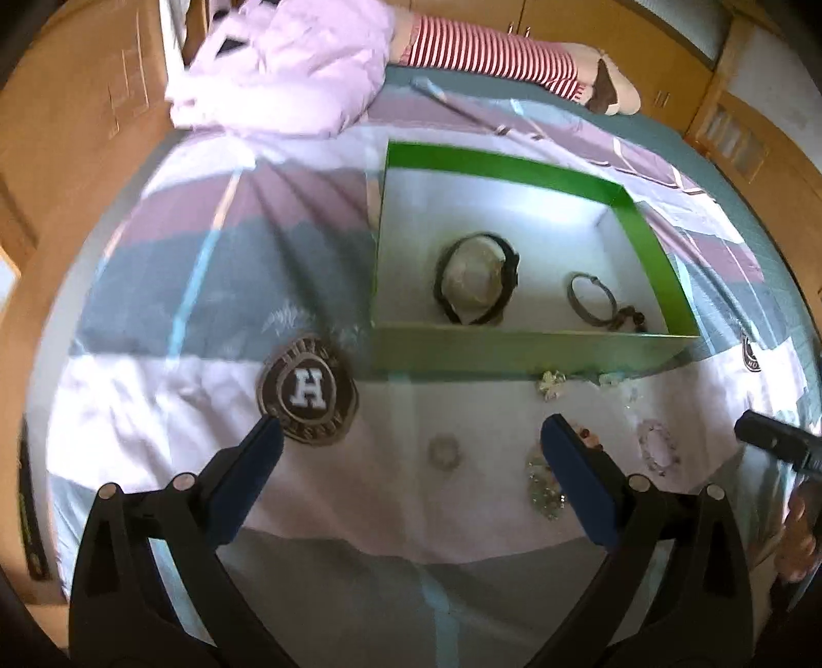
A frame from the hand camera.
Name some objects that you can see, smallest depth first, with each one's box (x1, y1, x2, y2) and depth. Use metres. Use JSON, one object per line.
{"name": "black bracelet", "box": [433, 232, 519, 325], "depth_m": 0.237}
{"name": "black bracelet", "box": [567, 272, 647, 332], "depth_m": 0.271}
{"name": "green and white box", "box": [372, 142, 699, 375], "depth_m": 0.336}

